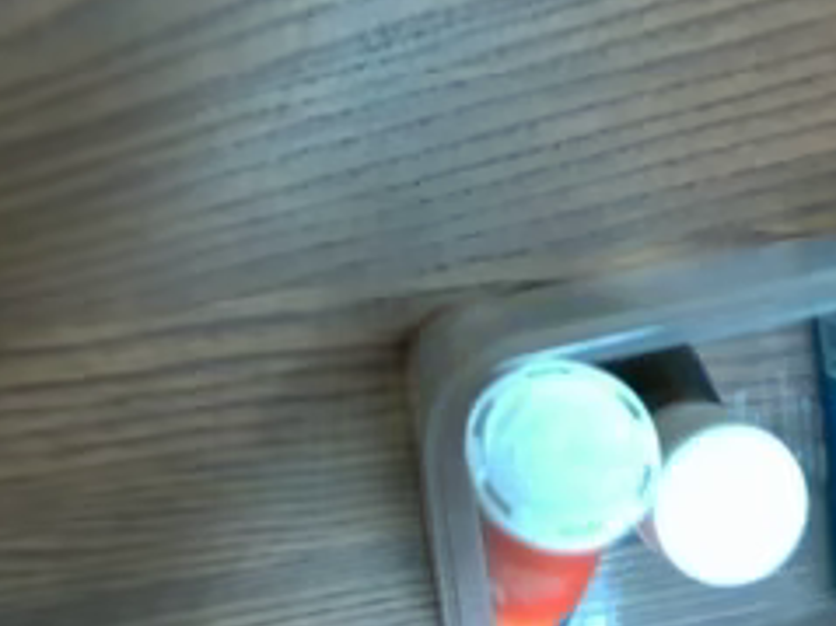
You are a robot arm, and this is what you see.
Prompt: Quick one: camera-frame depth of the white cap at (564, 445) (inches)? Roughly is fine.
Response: 8 in

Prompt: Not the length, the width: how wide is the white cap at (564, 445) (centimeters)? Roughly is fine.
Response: 3 cm

